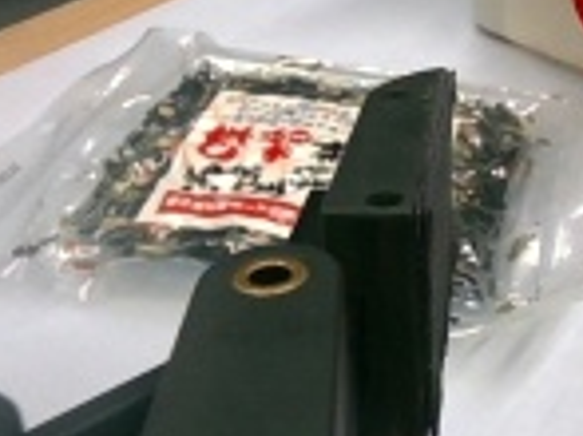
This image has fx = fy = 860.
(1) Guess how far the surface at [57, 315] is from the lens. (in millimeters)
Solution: Looks like 359 mm.
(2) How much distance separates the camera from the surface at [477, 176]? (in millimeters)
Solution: 377 mm, roughly.
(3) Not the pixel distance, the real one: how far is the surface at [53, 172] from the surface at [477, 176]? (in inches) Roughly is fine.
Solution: Just about 7 in.
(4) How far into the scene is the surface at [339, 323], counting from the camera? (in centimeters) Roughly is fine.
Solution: 7 cm from the camera.
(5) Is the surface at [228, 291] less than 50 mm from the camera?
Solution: Nope
